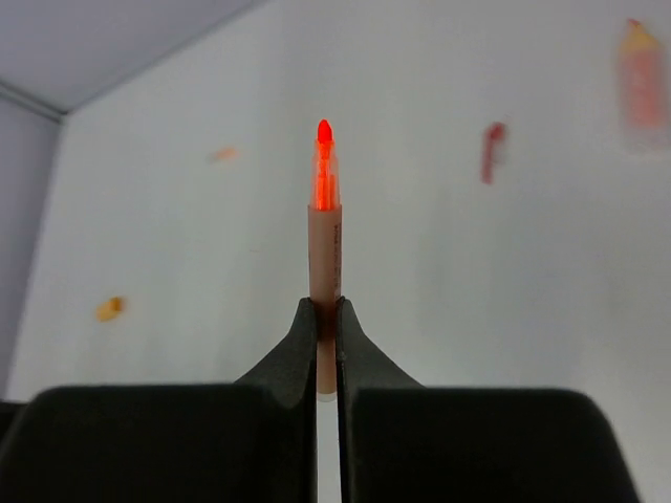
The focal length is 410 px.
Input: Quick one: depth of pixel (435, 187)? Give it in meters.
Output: The camera is 0.366 meters from pixel (435, 187).
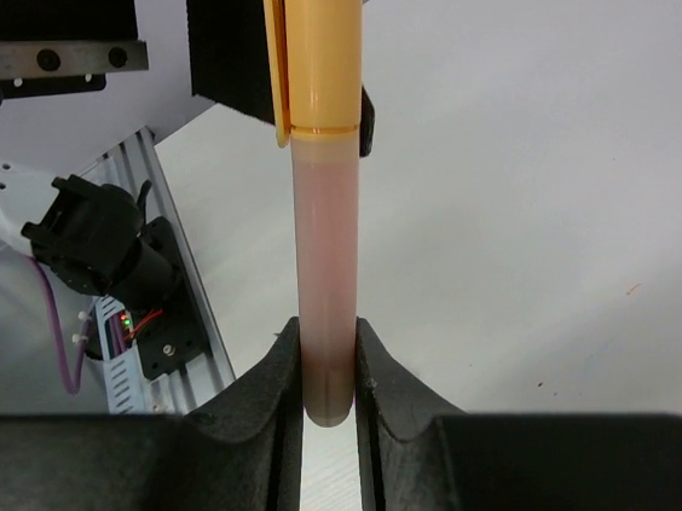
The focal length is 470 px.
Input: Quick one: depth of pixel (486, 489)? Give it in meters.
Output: The camera is 0.031 meters from pixel (486, 489).
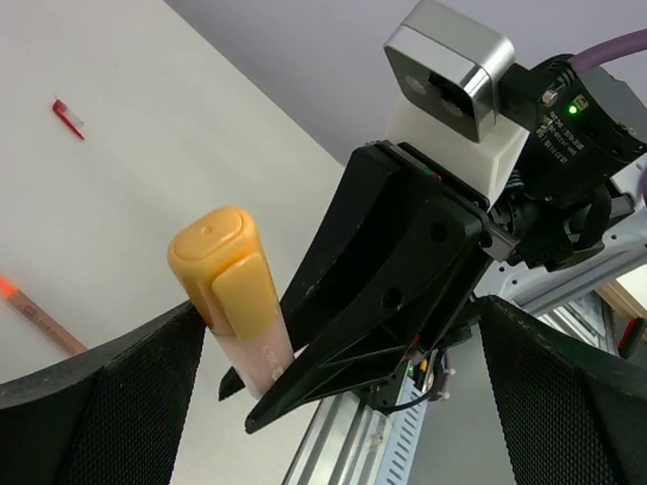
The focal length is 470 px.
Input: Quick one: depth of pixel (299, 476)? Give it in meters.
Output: The camera is 0.435 meters from pixel (299, 476).
